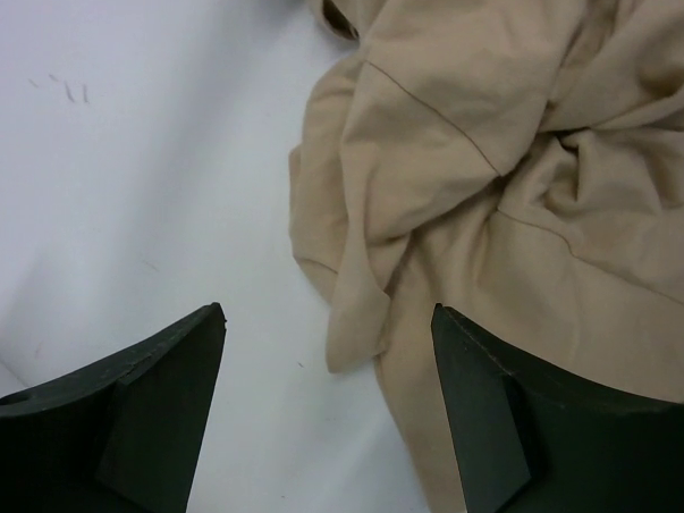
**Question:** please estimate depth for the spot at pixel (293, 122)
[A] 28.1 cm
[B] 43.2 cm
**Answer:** A

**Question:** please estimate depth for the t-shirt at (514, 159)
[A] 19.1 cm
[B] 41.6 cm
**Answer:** A

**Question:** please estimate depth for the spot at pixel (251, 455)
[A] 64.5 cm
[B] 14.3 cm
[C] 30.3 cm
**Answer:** C

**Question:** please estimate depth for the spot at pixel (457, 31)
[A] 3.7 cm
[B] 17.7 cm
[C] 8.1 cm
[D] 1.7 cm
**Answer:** B

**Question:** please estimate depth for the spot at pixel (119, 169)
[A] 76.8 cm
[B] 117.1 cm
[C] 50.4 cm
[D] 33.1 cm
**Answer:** D

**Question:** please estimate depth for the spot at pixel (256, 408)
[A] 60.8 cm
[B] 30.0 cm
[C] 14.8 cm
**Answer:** B

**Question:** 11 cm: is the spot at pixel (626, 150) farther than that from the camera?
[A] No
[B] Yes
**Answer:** B

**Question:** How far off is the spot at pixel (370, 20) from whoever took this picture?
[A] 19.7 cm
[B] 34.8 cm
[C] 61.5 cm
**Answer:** A

